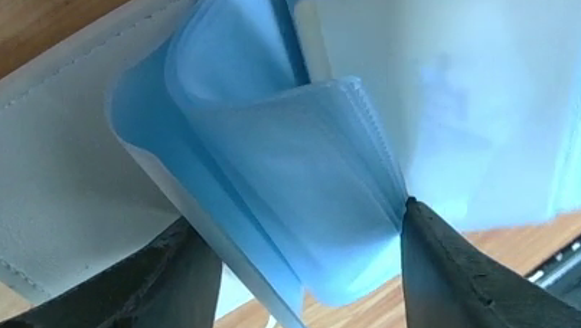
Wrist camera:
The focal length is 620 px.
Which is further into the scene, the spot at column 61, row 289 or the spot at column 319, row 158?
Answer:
the spot at column 61, row 289
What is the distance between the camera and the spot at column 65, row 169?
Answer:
~12.5 centimetres
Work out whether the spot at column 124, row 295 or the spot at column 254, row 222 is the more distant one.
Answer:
the spot at column 254, row 222
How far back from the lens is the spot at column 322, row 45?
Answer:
~11.6 centimetres
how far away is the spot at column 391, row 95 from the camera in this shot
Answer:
~12.8 centimetres
